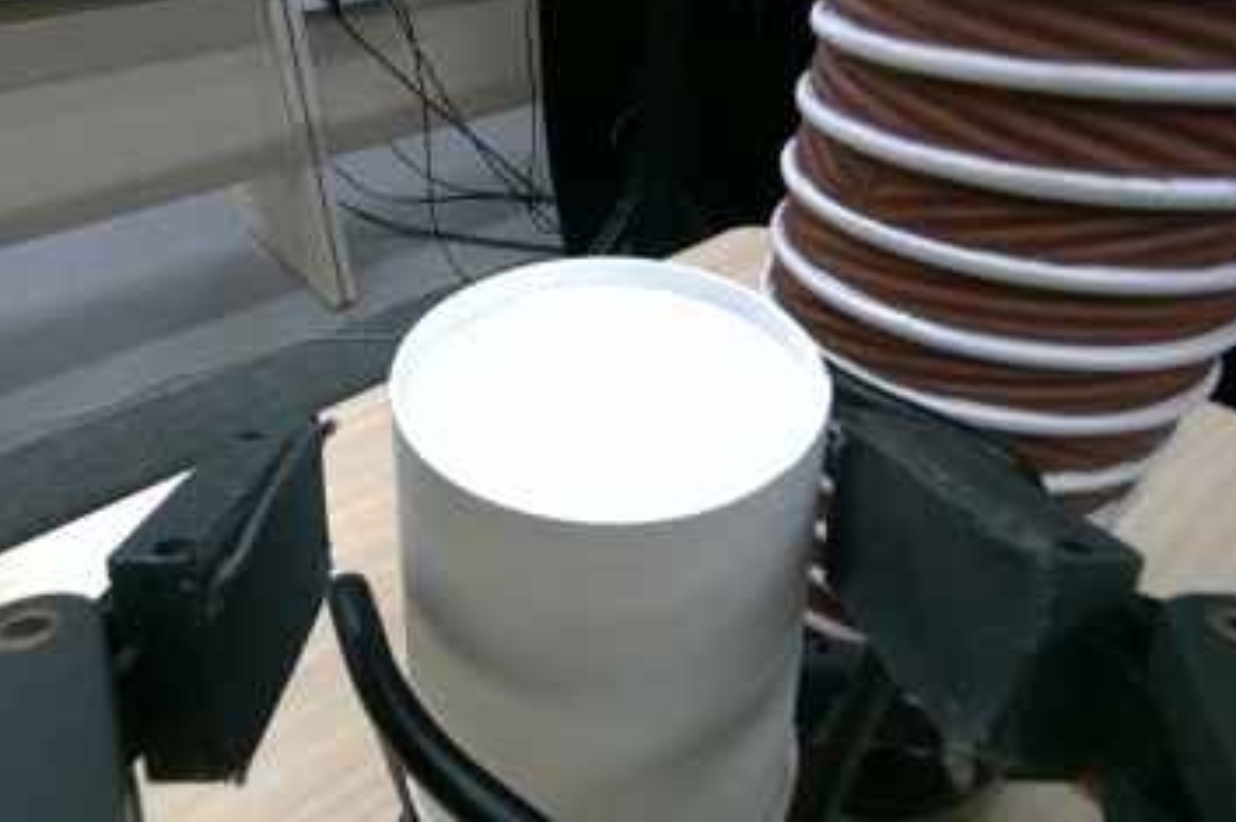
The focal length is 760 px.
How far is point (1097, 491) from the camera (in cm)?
14.4
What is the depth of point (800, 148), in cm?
15.1
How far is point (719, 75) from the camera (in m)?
1.23
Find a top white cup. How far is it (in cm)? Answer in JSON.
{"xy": [607, 508], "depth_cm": 7.5}
